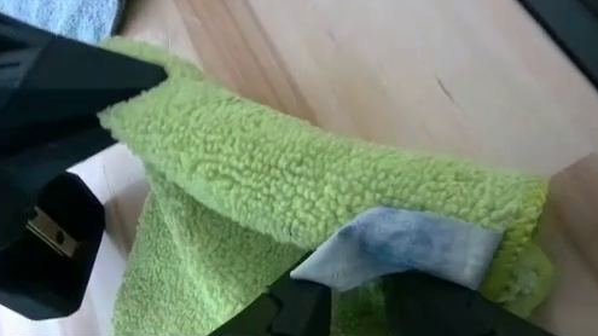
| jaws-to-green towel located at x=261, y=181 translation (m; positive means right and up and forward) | (-0.03, 0.02, 0.00) |
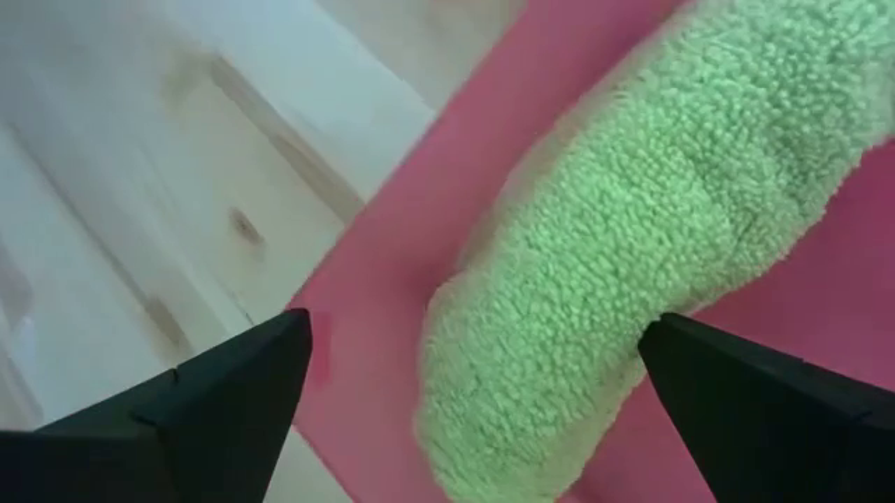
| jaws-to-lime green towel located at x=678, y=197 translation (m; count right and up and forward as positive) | (0.04, 0.03, 0.00) |
